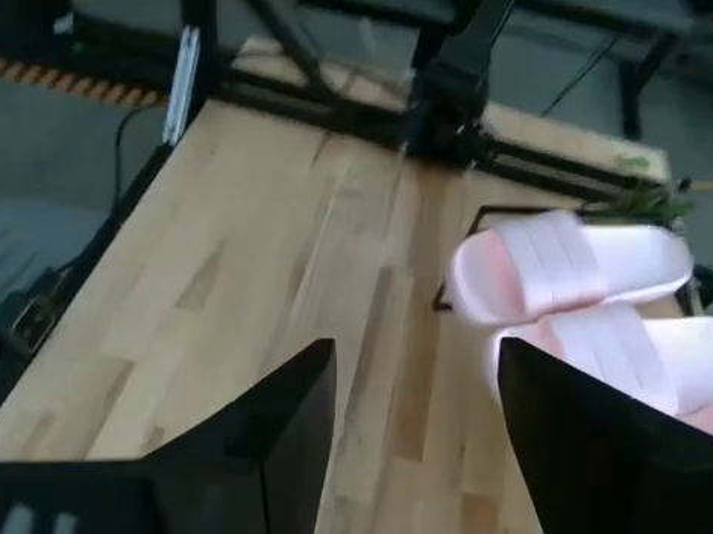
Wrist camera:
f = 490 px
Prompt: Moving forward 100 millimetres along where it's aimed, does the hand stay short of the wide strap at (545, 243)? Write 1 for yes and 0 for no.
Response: 1

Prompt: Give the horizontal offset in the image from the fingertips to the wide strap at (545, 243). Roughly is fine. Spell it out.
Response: Right one hundred thirty-two millimetres

